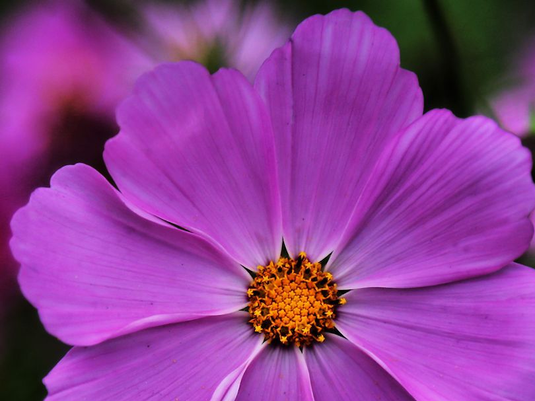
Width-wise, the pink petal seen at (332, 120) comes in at 2 centimetres.
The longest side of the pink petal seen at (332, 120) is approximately 3 centimetres.
